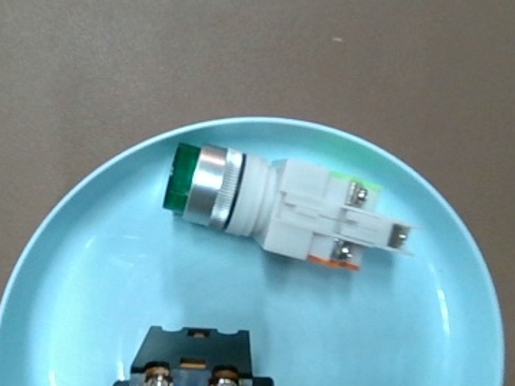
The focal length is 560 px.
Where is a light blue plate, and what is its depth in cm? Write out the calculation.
Position in the image: (385, 356)
Opposite edges: (6, 289), (497, 309)
Span in the image = sqrt((497 - 6)^2 + (309 - 289)^2) = 491 px
Actual span: about 17.6 cm
Depth = focal length * actual span / span in the image = 560 * 17.6 / 491 = 20.1 cm
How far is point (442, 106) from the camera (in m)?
0.212
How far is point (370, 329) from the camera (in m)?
0.216
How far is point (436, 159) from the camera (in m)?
0.214
